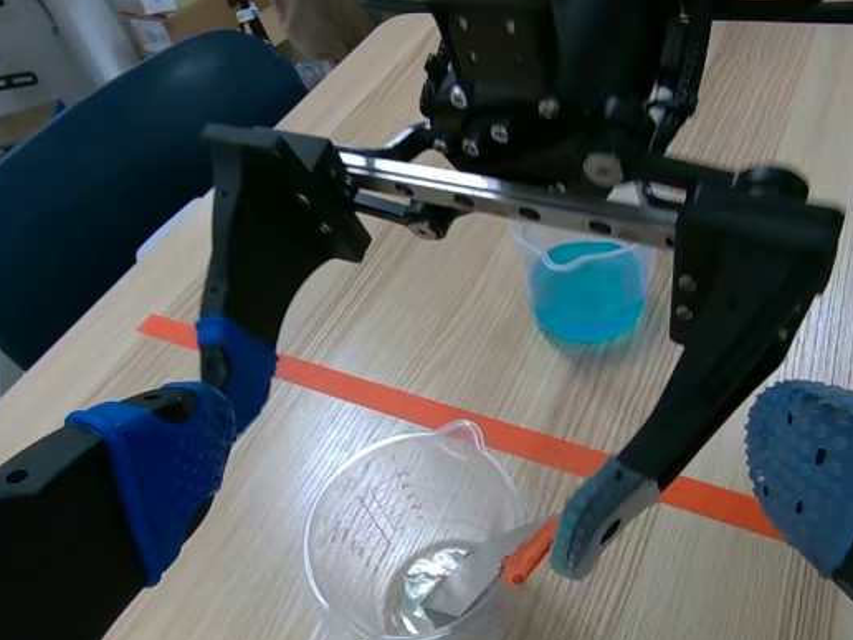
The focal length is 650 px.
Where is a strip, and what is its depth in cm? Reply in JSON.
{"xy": [738, 510], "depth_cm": 33.8}
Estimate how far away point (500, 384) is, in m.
0.42
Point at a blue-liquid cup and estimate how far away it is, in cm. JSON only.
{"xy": [587, 280], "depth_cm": 37.3}
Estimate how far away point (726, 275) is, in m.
0.14
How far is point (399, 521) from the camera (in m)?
0.34
